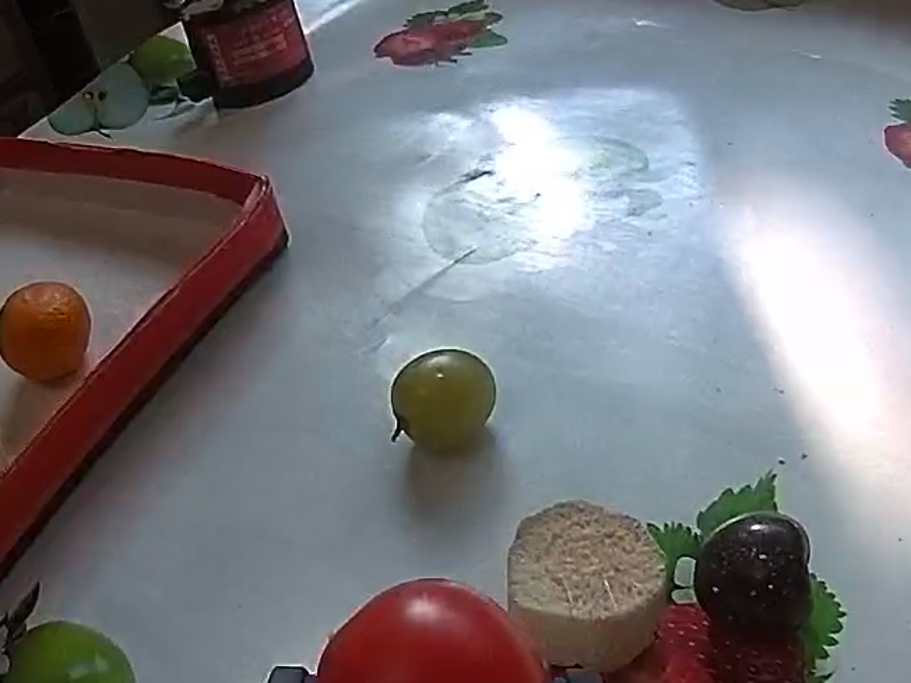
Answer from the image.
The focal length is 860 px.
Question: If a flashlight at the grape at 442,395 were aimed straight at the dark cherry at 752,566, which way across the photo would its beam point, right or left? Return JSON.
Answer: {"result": "right"}

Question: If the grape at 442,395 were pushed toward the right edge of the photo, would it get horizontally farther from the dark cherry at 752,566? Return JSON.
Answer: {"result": "no"}

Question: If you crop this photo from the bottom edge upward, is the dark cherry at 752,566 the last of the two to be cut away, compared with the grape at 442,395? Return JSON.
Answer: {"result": "no"}

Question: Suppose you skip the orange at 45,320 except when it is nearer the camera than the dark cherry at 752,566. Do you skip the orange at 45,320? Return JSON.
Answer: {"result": "yes"}

